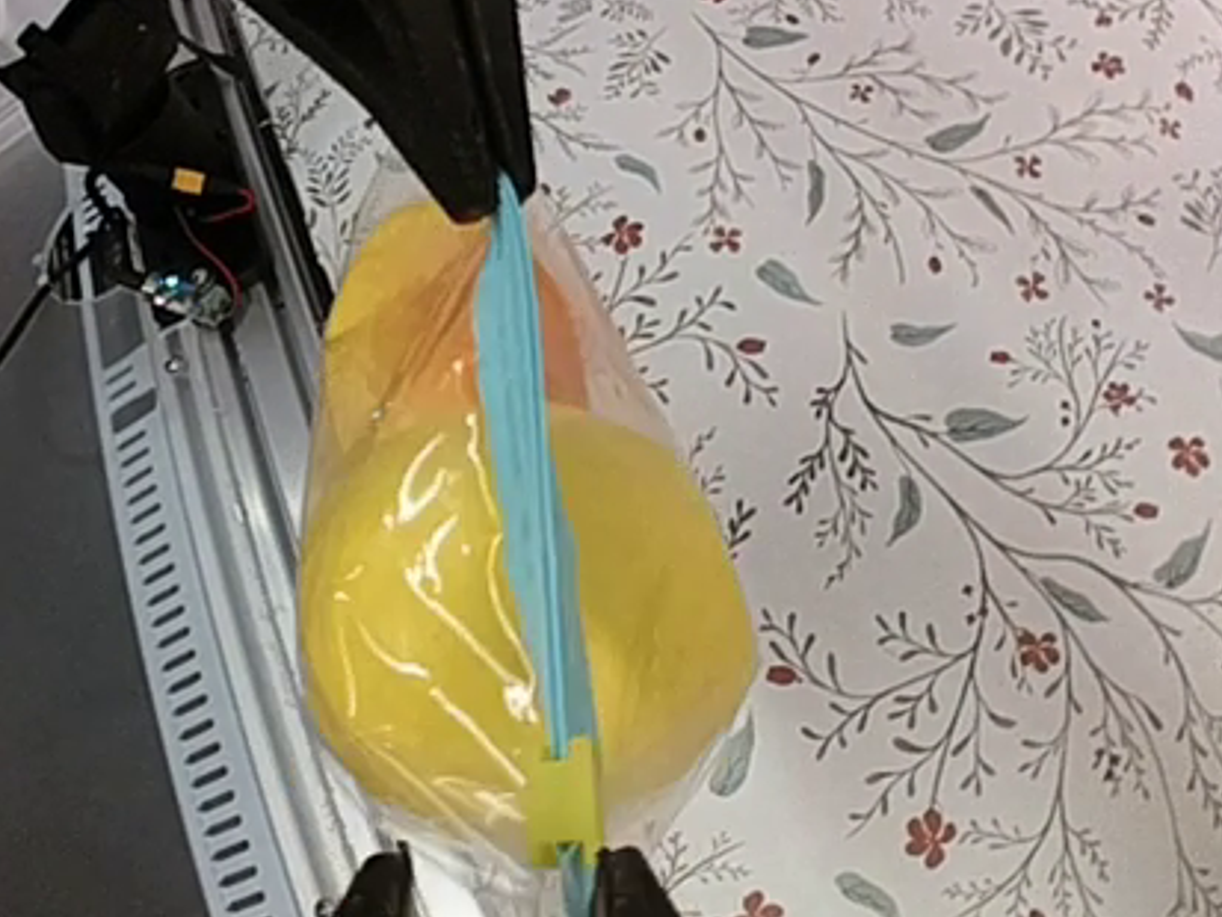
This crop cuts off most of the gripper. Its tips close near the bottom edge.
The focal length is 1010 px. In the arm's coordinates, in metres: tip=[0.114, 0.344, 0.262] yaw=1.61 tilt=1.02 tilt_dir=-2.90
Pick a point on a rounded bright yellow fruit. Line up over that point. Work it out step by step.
Rounded bright yellow fruit: pixel (421, 696)
Going straight down, the gripper lands at: (748, 897)
Error right in the image ≈ -0.019 m
Error up in the image ≈ 0.028 m
Image right, in the arm's axes = (cos(yaw), sin(yaw)) = (cos(1.61), sin(1.61)) = (-0.039, 0.999)
Image up, in the arm's axes = (-sin(yaw), cos(yaw)) = (-0.999, -0.039)
Move = error right × image right + error up × image up = -0.019 × (-0.039, 0.999) + 0.028 × (-0.999, -0.039) = (-0.027, -0.020) m
Target = tip + move = (0.114, 0.344) + (-0.027, -0.020) = (0.087, 0.324) m
Length of the move = √((-0.027)² + (-0.020)²) = 0.034 m
Lined up to begin with (within 0.02 m)? 0.034 ≥ 0.02, so no
